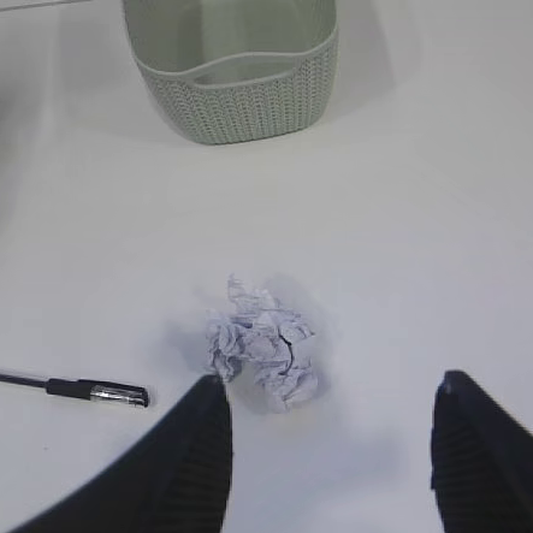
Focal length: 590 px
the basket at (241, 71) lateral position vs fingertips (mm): left 53
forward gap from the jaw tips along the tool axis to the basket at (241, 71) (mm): 328
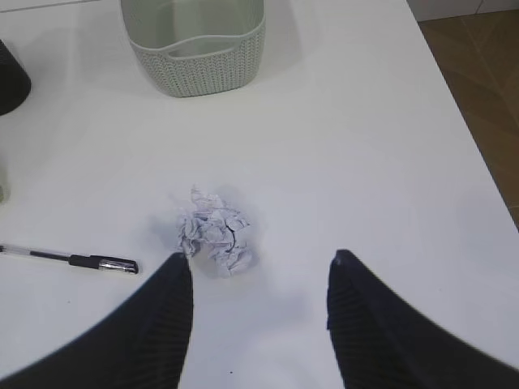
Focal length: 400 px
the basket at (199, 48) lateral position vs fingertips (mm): left 52
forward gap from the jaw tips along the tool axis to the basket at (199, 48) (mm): 328
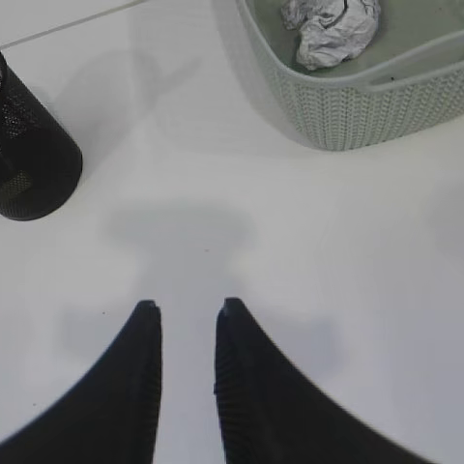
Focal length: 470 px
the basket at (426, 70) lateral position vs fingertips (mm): right 122
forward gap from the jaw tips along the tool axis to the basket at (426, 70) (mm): 140
